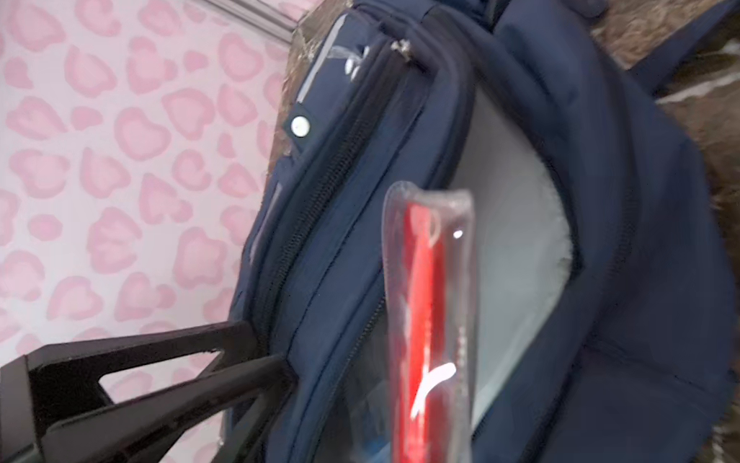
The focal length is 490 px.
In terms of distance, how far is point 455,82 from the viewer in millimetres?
194

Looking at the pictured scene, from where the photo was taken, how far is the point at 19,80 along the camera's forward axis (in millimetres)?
686

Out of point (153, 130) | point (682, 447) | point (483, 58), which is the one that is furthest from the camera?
point (153, 130)

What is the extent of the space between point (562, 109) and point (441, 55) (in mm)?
55

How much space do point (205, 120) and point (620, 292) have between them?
2.417 ft

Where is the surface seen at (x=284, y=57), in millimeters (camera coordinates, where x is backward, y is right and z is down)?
(-871, -142, -277)

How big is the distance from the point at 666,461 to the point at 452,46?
0.577 feet

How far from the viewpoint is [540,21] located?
0.721 ft

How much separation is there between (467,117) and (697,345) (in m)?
0.12

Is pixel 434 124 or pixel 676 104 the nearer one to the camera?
pixel 434 124

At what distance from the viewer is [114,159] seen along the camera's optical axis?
73.7 cm

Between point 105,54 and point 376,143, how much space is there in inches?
26.64

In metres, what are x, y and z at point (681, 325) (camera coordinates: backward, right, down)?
(-0.177, 0.122, 0.034)

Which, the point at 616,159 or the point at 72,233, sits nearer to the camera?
the point at 616,159

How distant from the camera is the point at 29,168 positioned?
68.7cm

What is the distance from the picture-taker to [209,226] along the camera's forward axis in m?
0.80

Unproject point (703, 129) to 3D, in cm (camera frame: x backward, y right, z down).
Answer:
(-21.2, 15.4, -4.4)

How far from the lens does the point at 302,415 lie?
19.6cm

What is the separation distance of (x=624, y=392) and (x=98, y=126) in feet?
2.48

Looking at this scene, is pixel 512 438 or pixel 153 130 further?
pixel 153 130

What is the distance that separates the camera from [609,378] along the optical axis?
176mm

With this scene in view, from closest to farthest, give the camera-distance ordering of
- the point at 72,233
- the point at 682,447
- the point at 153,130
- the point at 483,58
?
1. the point at 682,447
2. the point at 483,58
3. the point at 72,233
4. the point at 153,130

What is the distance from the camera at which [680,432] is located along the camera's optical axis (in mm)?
170
